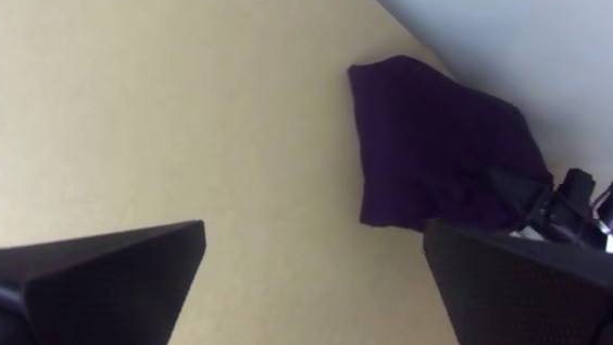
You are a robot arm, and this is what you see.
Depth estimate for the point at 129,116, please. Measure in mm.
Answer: about 274 millimetres
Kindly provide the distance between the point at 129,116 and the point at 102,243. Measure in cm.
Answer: about 23.6 centimetres
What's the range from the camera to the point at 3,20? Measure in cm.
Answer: about 19.9 centimetres
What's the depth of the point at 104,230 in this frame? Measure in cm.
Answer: about 26.1 centimetres
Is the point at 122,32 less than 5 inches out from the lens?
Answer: no
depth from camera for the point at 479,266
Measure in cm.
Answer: about 7.9 centimetres
